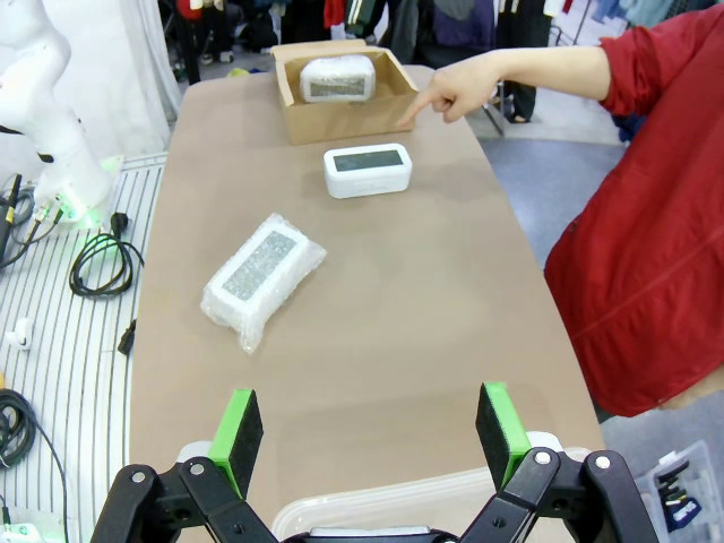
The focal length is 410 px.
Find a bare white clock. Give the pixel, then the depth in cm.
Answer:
(368, 170), 62.6 cm

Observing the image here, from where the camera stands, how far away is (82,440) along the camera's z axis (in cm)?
52.7

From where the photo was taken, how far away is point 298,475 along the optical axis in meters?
0.421

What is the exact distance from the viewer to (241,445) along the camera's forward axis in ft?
0.372

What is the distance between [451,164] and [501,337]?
1.117ft

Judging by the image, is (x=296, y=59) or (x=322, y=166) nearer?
(x=322, y=166)

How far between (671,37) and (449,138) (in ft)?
1.518

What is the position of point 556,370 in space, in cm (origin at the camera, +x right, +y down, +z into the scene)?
(26.1, 12.3, 50.3)

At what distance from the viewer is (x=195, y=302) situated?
53.5 centimetres

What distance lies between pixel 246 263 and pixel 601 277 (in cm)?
53.0

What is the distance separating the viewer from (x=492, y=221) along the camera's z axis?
0.643 m

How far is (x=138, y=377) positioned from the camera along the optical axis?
0.470m

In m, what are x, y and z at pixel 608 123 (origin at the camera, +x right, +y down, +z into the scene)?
(1.827, -1.152, 2.531)

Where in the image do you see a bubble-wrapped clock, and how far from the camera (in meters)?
[261,277], 0.497 meters

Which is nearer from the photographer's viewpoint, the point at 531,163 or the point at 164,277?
the point at 164,277

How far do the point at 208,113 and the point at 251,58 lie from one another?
2.257 m

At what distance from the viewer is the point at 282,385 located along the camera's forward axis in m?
0.480

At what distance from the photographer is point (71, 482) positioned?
1.595ft

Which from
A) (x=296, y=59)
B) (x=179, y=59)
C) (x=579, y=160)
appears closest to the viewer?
(x=296, y=59)
